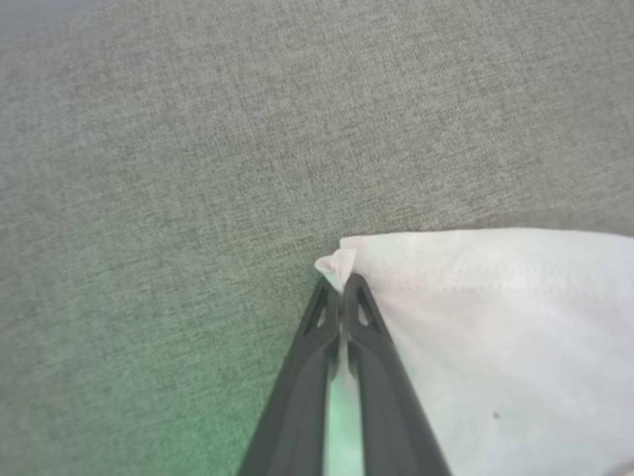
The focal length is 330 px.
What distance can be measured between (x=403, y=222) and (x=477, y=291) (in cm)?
3.2

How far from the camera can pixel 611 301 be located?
96 mm

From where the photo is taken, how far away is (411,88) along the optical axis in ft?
0.34

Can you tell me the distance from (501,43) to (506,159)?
0.134 feet

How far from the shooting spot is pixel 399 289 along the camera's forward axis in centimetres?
10.2

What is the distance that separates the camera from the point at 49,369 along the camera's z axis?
4.51 inches

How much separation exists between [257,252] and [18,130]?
0.09 meters

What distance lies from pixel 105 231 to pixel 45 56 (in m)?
0.06

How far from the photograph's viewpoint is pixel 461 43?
0.345 ft

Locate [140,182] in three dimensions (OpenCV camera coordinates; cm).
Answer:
(-5.6, -1.8, 10.9)

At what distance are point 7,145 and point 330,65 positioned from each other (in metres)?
0.11

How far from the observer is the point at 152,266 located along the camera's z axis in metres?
0.11

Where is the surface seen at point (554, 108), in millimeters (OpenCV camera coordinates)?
(83, -46, 104)

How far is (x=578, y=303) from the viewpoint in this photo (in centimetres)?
9.7

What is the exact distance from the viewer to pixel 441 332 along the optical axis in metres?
0.10

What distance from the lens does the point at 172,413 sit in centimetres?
11.4

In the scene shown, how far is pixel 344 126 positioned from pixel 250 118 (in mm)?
31

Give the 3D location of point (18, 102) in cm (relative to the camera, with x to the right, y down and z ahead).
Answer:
(-9.8, -4.5, 11.0)
